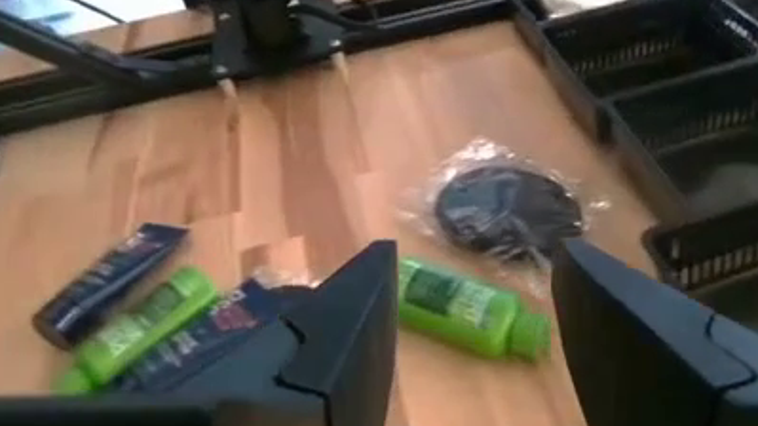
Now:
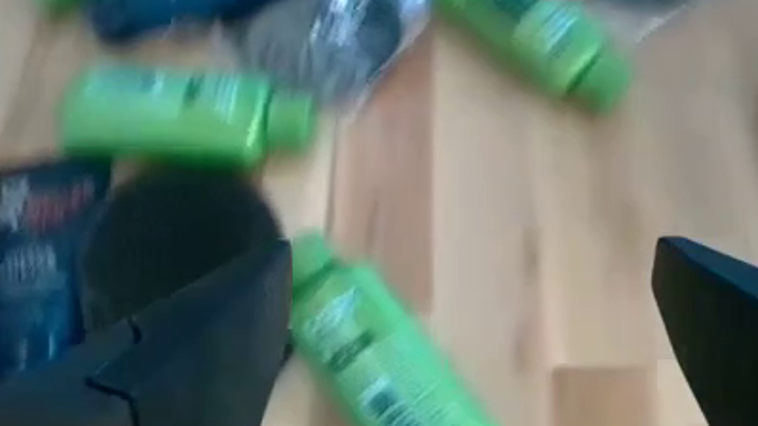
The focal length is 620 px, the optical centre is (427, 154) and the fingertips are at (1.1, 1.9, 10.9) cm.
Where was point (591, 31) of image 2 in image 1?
[506, 296]
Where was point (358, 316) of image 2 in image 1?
out of view
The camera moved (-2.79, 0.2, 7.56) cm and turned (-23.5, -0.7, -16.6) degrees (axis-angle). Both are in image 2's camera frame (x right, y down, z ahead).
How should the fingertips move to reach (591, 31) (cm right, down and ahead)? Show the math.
Same point in image 1: (506, 296)
Lens distortion: small
Corrected for the turn = (506, 296) rotated by (23.5, 0.7, 16.6) degrees = (506, 59)
Parallax in x = 506 - 591 = -85 px
Pixels from centre = 506 - 427 = 79 px
Depth = (focal length * move right - pixels from centre * move ahead) / parallax = (620 * (-2.79) - 79 * 7.56) / (-85) = (-1729.8 - 597.24) / (-85) = -2327.04 / (-85) = 27.4 cm
Right of the camera = (x - centre x) * depth / focal length = (591 - 427) * 27.4 / 620 = 7.2 cm
Down from the camera = (y - centre y) * depth / focal length = (31 - 154) * 27.4 / 620 = -5.4 cm
Offset = (right, down, depth) - fingertips = (7.2, -5.4, 27.4) - (1.1, 1.9, 10.9) = (6.1, -7.3, 16.5) cm
Would the fingertips close on that exact spot? no
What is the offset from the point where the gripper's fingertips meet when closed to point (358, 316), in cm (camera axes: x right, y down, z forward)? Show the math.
Same point in image 1: out of view, so can't triangulate
Depth: about 21.0 cm
Right of the camera = (x - centre x) * depth / focal length = (358 - 427) * 21.0 / 620 = -2.3 cm
Down from the camera = (y - centre y) * depth / focal length = (316 - 154) * 21.0 / 620 = 5.5 cm
Offset = (right, down, depth) - fingertips = (-2.3, 5.5, 21.0) - (1.1, 1.9, 10.9) = (-3.4, 3.6, 10.1) cm
Would the fingertips close on that exact spot? no
